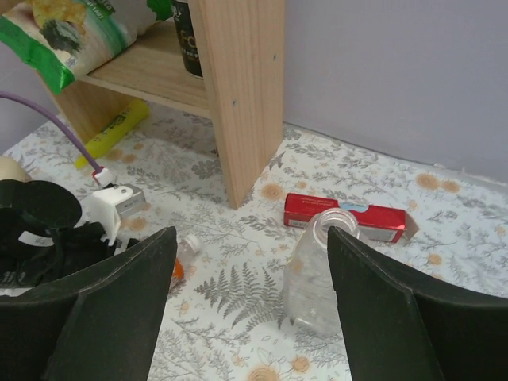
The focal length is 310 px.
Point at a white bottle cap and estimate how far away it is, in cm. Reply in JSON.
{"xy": [191, 240], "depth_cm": 52.0}
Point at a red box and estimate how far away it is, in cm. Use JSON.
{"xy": [383, 224], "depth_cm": 47.4}
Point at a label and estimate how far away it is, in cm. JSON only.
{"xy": [27, 237], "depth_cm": 29.5}
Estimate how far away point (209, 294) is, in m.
0.473
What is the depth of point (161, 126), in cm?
72.4
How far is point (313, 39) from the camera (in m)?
0.551
